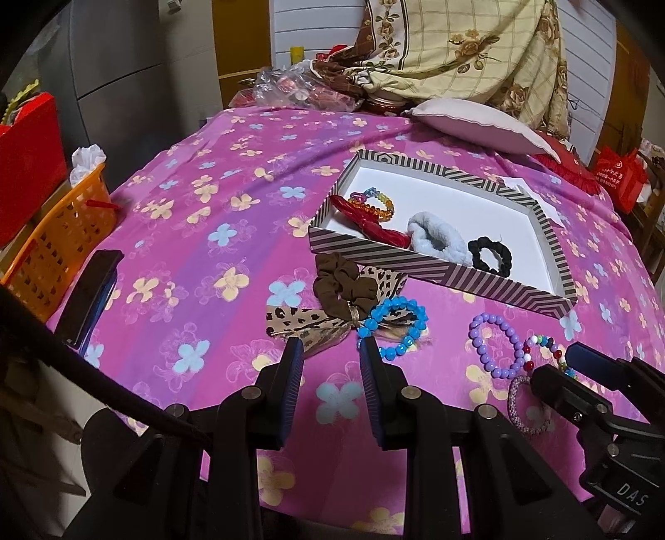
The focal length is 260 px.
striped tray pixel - <457, 276>
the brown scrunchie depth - 234 millimeters
